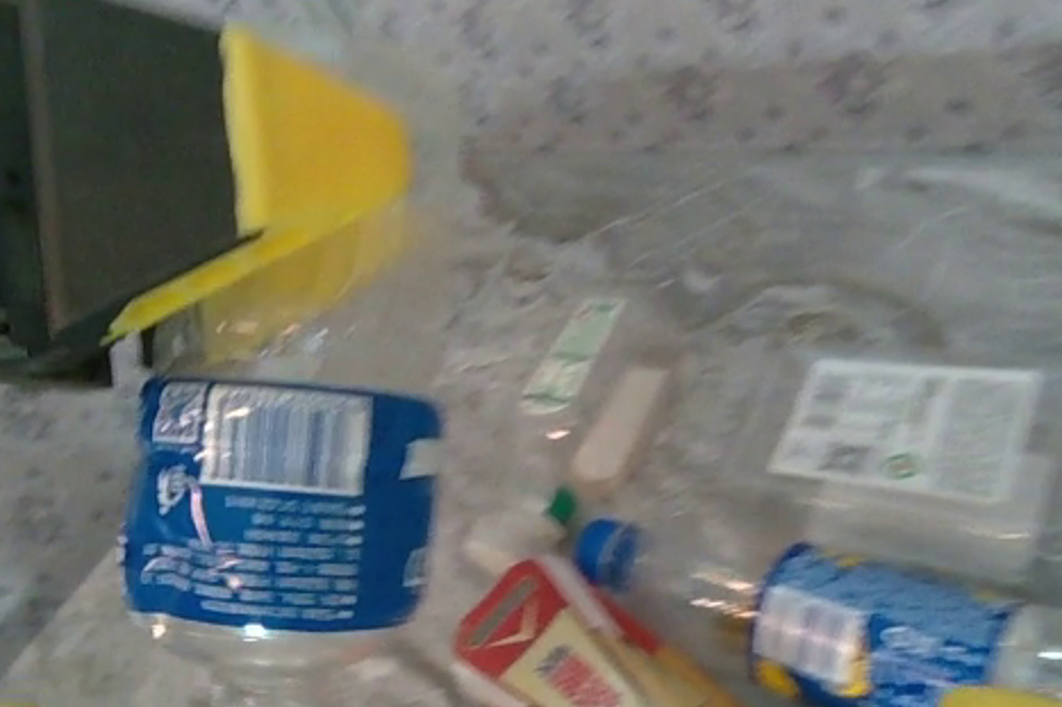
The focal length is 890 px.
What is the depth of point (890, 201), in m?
0.494
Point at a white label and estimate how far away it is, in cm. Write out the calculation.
Location: (942, 430)
Edges: (795, 407), (1027, 439)
Size in the image = √((1027 − 795)² + (439 − 407)²) = 234 px
Real size ≈ 8.5 cm
Depth = focal length × real size / size in the image = 890 × 8.5 / 234 = 32.3 cm
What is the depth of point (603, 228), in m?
0.615
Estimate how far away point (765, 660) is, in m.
0.314
